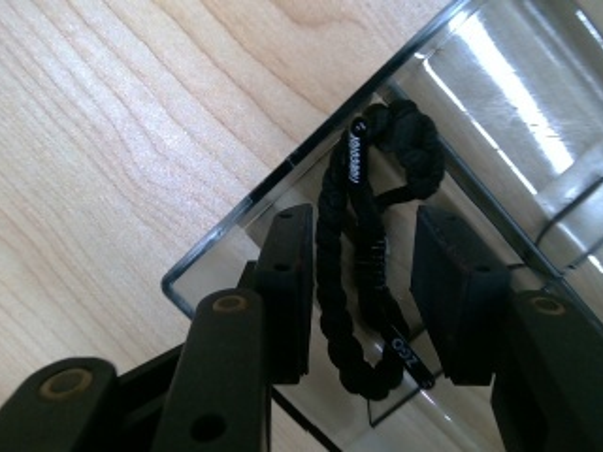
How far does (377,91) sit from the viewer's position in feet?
0.37

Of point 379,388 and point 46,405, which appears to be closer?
point 46,405

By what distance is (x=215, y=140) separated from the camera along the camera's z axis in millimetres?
121

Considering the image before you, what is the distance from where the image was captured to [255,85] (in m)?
0.12

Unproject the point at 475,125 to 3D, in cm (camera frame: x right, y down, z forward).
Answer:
(4.9, -2.8, 11.1)

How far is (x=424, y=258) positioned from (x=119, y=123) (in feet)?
0.31

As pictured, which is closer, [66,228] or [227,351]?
[227,351]

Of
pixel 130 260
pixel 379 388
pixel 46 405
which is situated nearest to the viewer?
pixel 46 405

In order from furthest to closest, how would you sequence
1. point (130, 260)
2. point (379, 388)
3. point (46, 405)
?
point (130, 260) → point (379, 388) → point (46, 405)

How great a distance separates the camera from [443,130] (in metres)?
0.11

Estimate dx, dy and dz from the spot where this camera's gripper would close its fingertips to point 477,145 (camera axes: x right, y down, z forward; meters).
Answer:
(0.033, -0.029, 0.000)

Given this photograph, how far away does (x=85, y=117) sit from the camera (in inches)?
4.87

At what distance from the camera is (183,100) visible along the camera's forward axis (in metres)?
0.12

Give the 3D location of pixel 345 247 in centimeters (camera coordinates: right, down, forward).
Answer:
(1.1, 0.5, 9.9)

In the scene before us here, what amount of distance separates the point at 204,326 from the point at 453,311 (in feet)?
0.14

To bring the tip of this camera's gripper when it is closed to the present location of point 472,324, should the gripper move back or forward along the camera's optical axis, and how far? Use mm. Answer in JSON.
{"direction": "back", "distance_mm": 40}

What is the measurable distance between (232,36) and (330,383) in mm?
108

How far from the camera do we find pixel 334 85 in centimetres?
11.4

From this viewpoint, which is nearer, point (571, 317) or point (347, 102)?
point (571, 317)

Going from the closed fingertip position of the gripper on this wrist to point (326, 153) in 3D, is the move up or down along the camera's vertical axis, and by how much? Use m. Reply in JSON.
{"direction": "up", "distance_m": 0.027}

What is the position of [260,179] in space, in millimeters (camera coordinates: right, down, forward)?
(-12, -14, 121)

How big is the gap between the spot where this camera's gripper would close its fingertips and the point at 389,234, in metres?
0.01

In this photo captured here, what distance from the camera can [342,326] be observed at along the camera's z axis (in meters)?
0.09

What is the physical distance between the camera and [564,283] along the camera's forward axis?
11.6 centimetres

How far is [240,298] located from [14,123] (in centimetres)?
10.2

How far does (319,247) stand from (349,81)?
5.0cm
